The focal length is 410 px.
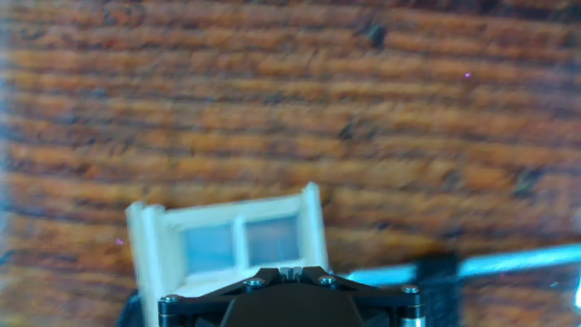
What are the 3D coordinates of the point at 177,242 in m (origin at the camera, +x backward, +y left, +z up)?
(-0.343, 0.097, -0.061)

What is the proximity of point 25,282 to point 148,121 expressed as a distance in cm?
17.8

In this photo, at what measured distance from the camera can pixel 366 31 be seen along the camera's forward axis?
0.333m

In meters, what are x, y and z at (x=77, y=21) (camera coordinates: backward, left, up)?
(-0.336, 0.177, 0.121)

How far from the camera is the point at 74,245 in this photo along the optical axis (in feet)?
1.155

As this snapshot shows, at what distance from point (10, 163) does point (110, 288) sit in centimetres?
13.5

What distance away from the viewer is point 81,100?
13.45 inches

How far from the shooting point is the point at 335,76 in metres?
0.337

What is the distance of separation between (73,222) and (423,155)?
0.988 ft

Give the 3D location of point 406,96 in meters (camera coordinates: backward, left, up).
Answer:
(-0.338, -0.092, 0.060)

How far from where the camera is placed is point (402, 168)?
34.3 cm

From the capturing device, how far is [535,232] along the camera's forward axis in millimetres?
346

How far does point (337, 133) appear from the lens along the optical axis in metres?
0.341

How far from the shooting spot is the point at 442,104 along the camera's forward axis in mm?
338

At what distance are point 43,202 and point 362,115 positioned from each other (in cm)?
28.0

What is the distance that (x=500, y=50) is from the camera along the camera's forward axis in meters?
0.333

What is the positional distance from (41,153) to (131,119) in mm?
82

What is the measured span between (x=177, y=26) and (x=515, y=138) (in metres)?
0.292
